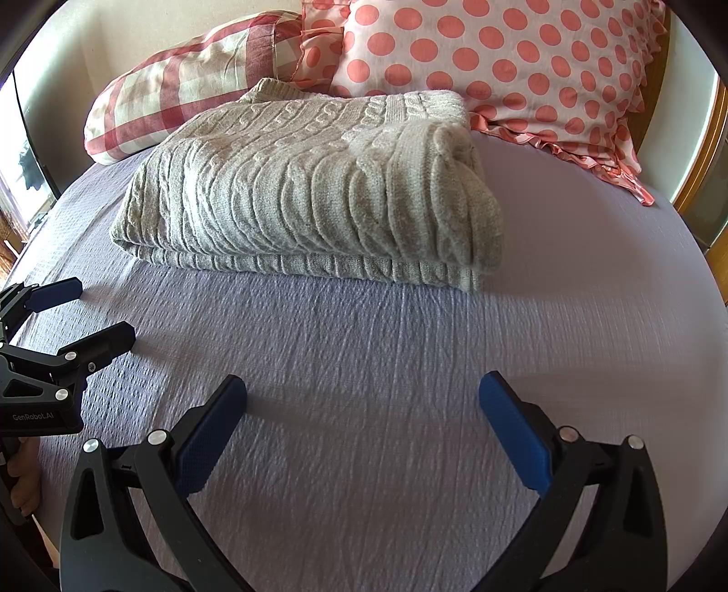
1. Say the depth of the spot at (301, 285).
13.2 centimeters
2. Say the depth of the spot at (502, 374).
10.5 centimeters
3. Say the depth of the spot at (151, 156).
12.0 centimeters
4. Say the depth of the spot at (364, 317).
12.2 centimeters
